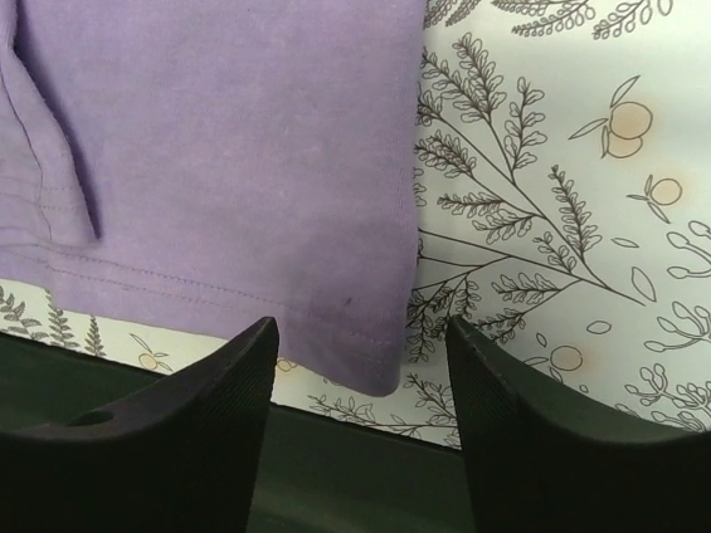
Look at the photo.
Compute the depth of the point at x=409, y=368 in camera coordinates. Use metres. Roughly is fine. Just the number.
0.17
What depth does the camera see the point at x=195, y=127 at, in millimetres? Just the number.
154
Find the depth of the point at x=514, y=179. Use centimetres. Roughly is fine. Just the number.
13
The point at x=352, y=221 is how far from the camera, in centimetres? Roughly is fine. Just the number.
15
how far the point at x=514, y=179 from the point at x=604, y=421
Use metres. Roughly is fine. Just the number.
0.08
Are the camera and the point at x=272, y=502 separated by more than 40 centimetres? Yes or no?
no
